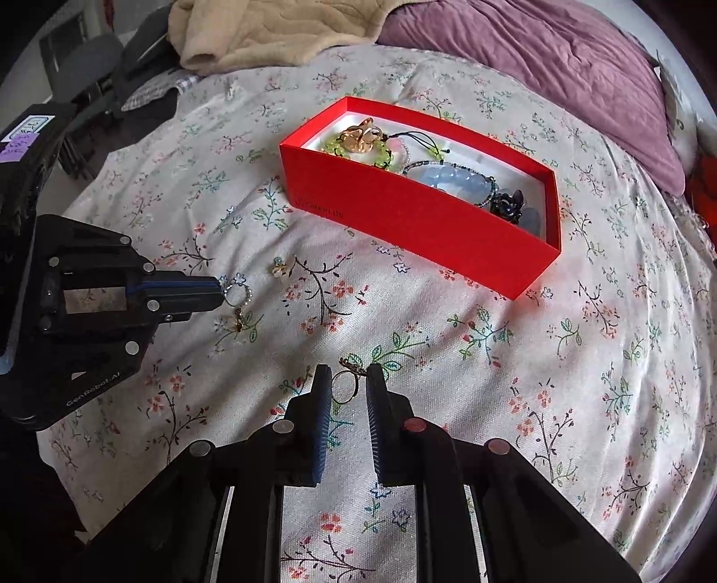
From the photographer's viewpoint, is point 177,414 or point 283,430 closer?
point 283,430

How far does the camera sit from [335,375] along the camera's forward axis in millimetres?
141

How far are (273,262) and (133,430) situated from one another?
0.473ft

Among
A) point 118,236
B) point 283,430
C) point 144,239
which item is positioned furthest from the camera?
point 144,239

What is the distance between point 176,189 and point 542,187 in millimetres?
321

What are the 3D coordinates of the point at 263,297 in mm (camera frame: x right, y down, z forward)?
(-53, -4, 162)

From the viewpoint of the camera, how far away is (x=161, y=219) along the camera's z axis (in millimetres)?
193

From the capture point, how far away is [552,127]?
0.785ft

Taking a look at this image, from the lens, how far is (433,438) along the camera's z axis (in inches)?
2.61

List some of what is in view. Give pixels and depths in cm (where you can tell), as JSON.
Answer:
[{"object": "red box", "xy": [417, 215], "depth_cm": 15.1}, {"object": "thin gold ring", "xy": [344, 386]}]

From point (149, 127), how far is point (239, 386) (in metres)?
0.728

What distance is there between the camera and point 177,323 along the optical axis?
151mm

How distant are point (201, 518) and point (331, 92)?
443mm

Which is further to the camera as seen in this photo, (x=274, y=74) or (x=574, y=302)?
(x=274, y=74)

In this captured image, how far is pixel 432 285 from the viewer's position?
0.539 ft

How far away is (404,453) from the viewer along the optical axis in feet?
0.216

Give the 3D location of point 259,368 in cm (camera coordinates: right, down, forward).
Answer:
(-4.9, 3.5, 14.0)

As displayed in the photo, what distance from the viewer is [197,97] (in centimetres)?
42.1
